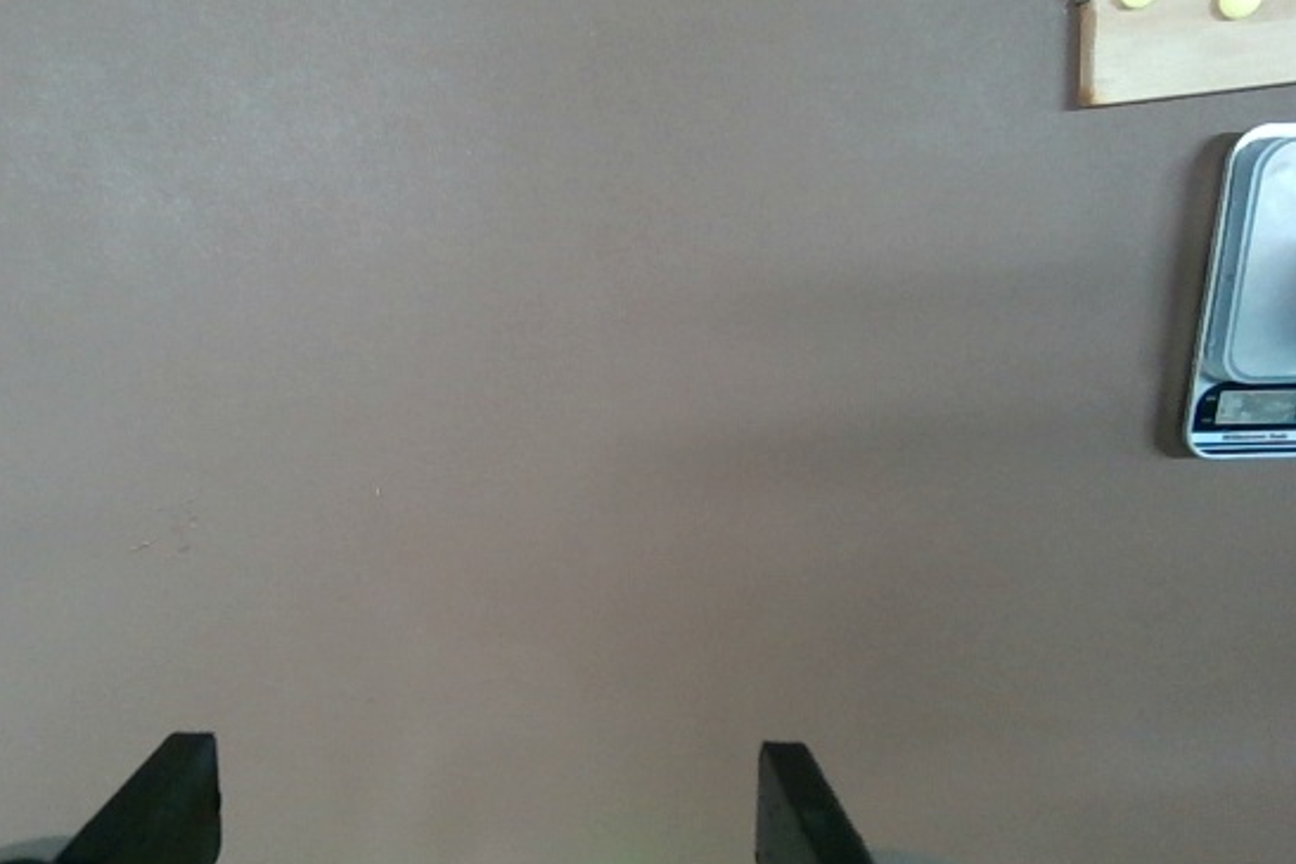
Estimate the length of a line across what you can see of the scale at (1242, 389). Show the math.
Real span ≈ 19.8 cm
Edges: (1241, 138), (1241, 458)
Span in pixels = 458 - 138 = 320 px
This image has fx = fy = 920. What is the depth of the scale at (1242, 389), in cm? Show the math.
Distance from the camera = focal length * real span / span in pixels = 920 * 19.8 / 320 = 56.9 cm
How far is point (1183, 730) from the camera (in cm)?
66.1
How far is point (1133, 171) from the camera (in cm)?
56.1
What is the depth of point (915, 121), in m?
0.555
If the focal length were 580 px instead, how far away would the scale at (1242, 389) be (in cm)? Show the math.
Distance from the camera = focal length * real span / span in pixels = 580 * 19.8 / 320 = 35.9 cm
